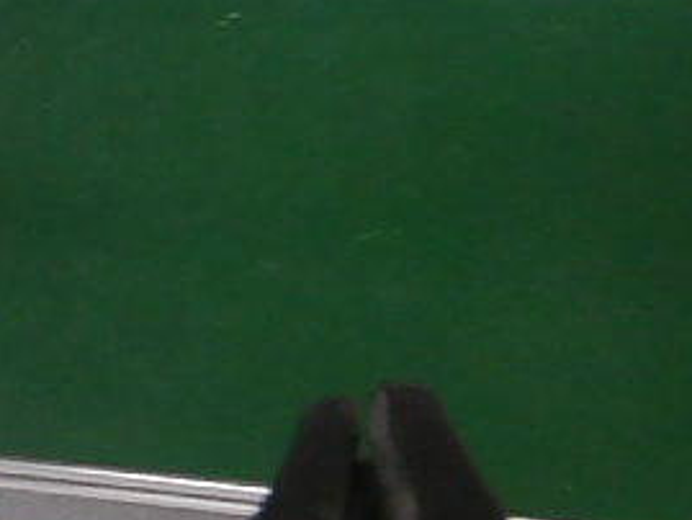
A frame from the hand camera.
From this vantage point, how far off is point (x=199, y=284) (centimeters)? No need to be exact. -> 31 centimeters
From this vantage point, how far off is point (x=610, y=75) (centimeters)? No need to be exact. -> 32 centimeters
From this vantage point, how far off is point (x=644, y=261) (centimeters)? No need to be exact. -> 30 centimeters
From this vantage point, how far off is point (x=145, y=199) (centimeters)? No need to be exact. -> 33 centimeters
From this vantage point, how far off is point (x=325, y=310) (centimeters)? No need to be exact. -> 30 centimeters
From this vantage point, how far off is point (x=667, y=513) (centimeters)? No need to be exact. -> 27 centimeters
